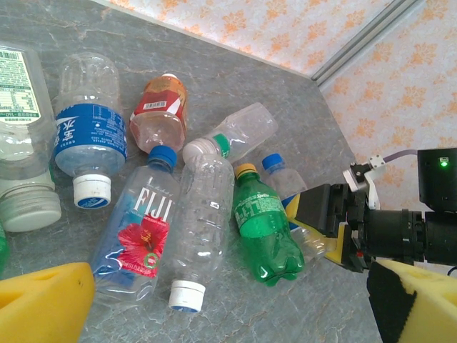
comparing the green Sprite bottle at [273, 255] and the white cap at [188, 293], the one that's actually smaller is the white cap.
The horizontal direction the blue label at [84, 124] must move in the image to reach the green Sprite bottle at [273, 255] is right.
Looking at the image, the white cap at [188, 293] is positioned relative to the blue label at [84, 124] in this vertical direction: down.
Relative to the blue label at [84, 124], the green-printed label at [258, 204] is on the right in the image.
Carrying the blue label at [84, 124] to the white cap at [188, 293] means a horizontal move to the right in the frame.
